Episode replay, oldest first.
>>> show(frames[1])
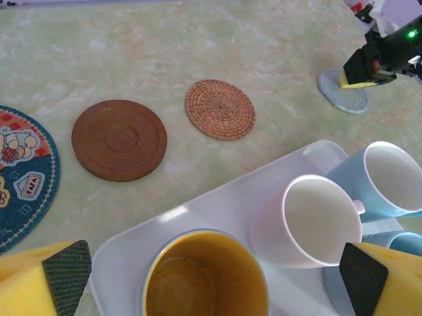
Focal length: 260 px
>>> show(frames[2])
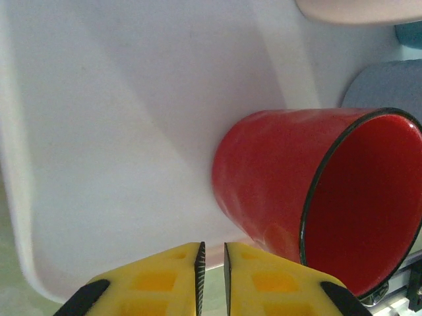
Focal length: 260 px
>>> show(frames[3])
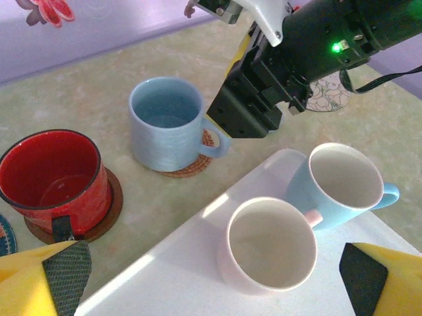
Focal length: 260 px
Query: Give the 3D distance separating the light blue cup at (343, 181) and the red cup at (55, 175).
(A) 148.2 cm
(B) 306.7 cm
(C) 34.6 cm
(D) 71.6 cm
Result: C
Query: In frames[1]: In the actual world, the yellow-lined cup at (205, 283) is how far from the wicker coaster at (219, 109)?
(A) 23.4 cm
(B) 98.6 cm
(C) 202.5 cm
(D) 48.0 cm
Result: A
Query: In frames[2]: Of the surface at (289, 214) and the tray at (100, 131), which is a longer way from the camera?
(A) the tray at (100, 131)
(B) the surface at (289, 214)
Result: A
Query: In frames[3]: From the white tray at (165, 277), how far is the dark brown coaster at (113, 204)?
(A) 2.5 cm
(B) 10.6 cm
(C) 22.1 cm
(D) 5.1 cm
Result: B
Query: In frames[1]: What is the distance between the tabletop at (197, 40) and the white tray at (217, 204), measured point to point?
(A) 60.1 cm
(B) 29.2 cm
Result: B
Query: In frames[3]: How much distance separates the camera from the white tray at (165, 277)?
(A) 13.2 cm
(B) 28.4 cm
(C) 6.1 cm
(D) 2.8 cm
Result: B
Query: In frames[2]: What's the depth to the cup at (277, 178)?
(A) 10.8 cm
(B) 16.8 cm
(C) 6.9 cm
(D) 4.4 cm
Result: A
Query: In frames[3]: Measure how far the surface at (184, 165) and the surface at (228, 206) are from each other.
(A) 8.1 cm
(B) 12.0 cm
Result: A
